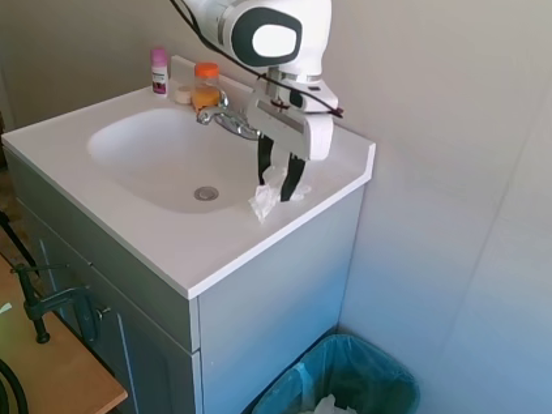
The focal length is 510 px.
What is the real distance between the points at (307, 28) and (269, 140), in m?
0.219
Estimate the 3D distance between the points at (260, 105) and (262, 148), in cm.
7.6
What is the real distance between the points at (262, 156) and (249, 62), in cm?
21.8
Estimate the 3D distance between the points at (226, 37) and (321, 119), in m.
0.187
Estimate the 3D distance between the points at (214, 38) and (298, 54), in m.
0.128
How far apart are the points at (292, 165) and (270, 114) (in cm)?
9.9
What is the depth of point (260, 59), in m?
0.727
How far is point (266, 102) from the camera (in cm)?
87.4
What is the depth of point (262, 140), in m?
0.907
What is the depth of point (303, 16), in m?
0.743
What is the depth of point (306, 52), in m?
0.771
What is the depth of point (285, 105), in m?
0.817
